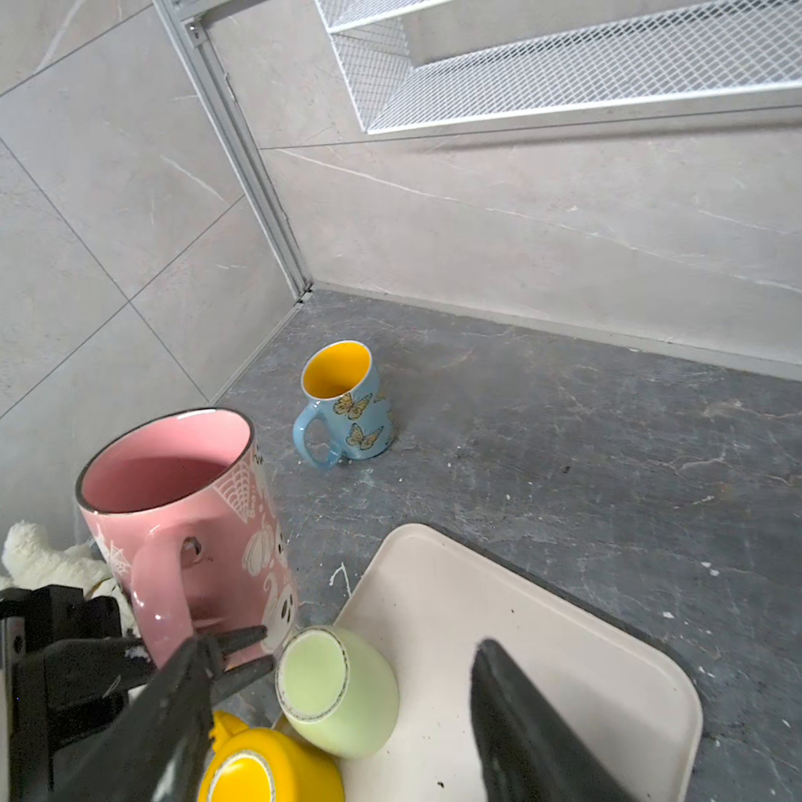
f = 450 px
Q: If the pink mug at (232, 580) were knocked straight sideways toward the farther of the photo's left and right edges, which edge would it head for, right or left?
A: right
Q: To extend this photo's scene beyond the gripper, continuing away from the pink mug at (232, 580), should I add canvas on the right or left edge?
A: right
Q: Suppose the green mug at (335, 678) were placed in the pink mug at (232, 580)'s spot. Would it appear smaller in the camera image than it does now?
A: no
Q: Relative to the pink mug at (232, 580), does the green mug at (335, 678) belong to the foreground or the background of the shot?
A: the background
